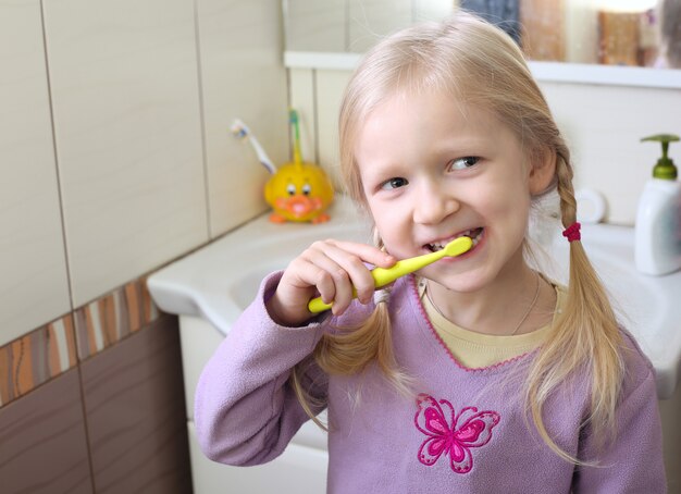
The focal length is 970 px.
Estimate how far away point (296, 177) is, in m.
1.53
